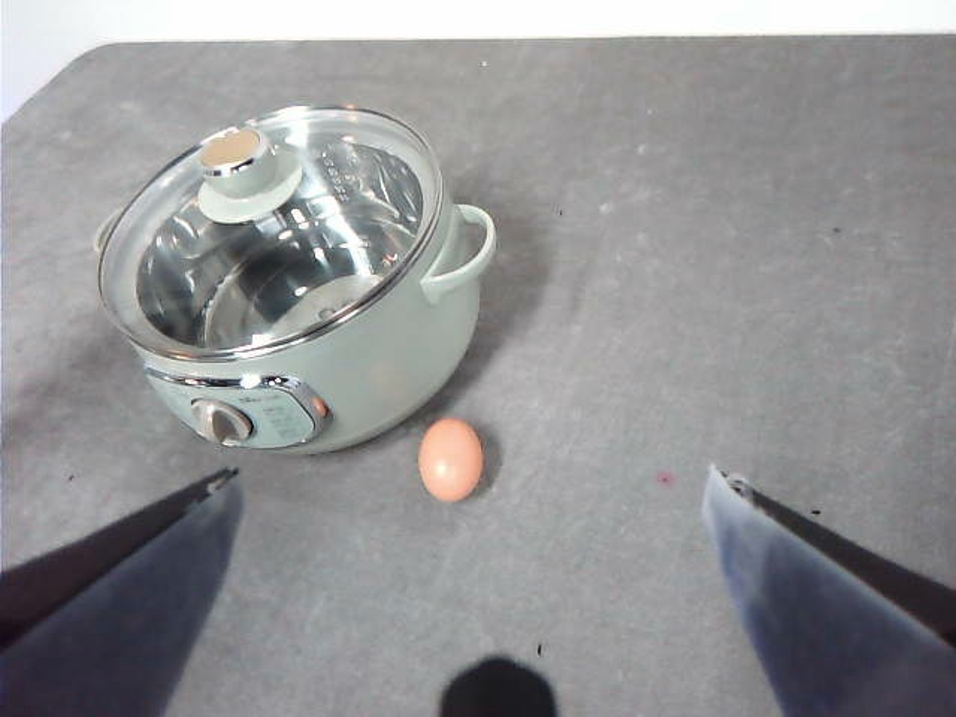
Operator: Which half of the photo would a careless crop have to discard to lose the part of the pot at (290, 275), left or right?
Robot: Left.
Operator: After turning the picture upside down, would the egg at (450, 454) end up nearer the bottom edge than the lid?
Robot: No.
Operator: A mislabeled point sits on the lid although it was supposed to mark the egg at (450, 454). Is the mistake an offset to the right or left?
Robot: Left.
Operator: If a gripper meant to grasp the rightmost of the lid or the egg at (450, 454) in the image slipped onto the other one, which did it end up grasping?
Robot: The lid.
Operator: Suppose the image is rotated 180 degrees. Which of the egg at (450, 454) or the lid would end up nearer the top edge?
Robot: The egg.
